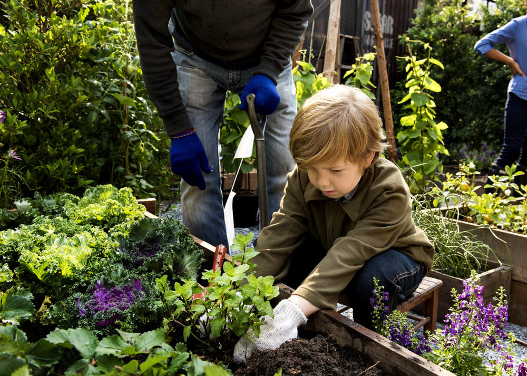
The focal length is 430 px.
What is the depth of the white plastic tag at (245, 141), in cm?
222.3
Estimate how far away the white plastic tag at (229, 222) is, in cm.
236.9
